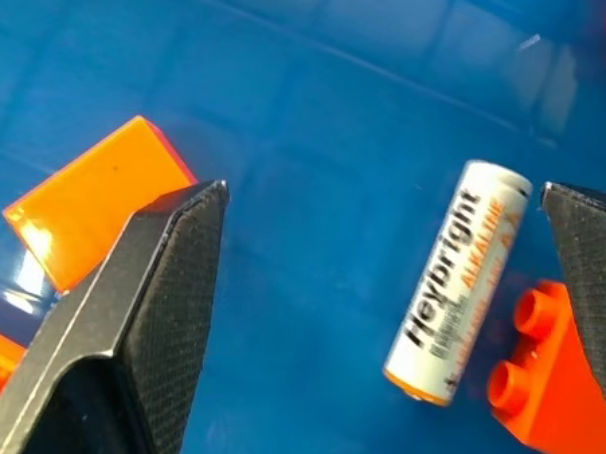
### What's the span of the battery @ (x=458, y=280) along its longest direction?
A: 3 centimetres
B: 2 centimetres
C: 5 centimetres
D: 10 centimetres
C: 5 centimetres

